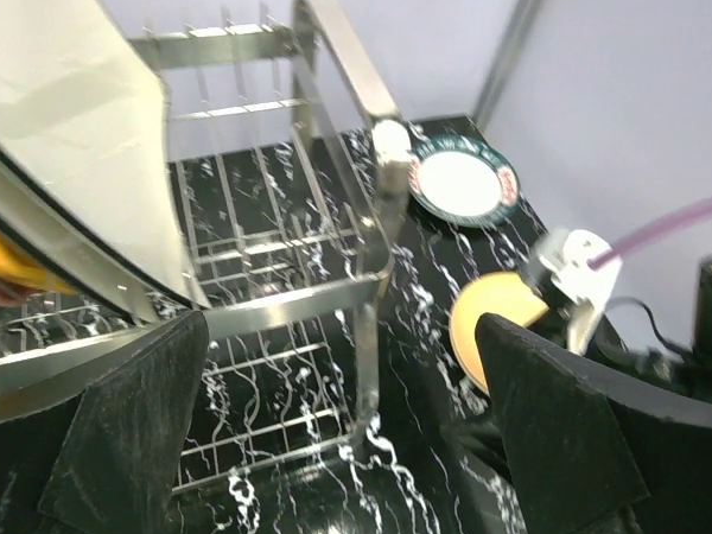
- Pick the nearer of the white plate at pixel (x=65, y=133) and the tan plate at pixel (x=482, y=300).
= white plate
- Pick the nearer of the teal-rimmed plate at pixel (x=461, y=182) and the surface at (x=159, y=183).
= surface at (x=159, y=183)
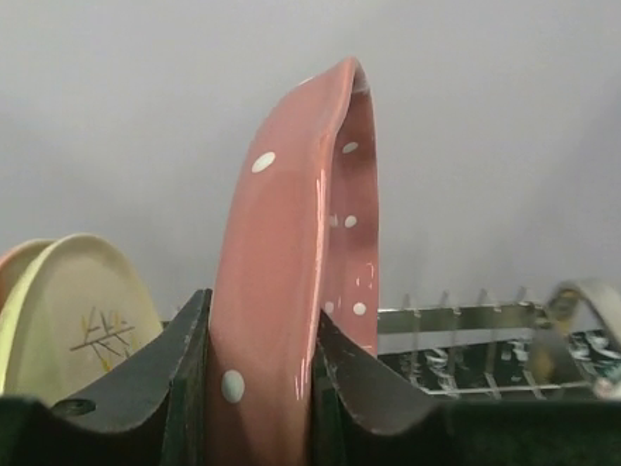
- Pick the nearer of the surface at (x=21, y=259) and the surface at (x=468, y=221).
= surface at (x=21, y=259)
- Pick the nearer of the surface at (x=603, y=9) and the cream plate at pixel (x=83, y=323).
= cream plate at pixel (x=83, y=323)
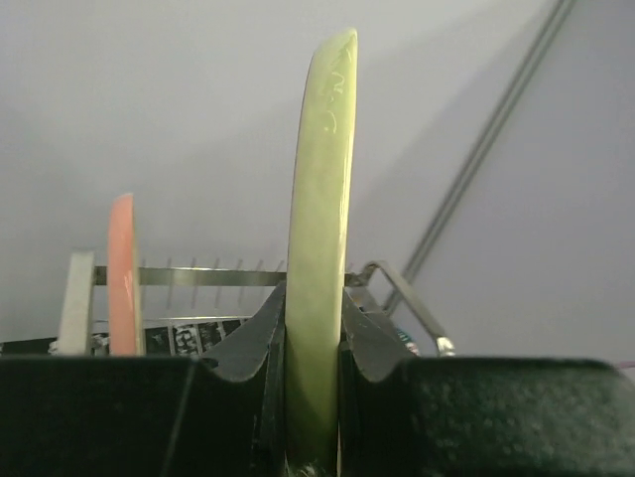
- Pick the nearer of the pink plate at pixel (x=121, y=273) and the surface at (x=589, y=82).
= pink plate at pixel (x=121, y=273)
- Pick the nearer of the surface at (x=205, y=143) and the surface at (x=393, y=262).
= surface at (x=205, y=143)
